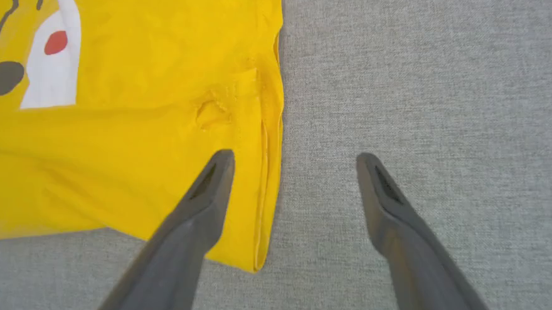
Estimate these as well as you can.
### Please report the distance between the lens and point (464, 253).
5.3 in

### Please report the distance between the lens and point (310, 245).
6.1 in

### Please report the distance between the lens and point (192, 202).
3.2 in

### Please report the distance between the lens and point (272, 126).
6.3 in

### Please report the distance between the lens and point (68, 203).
7.5 in

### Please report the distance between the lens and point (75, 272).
7.8 in

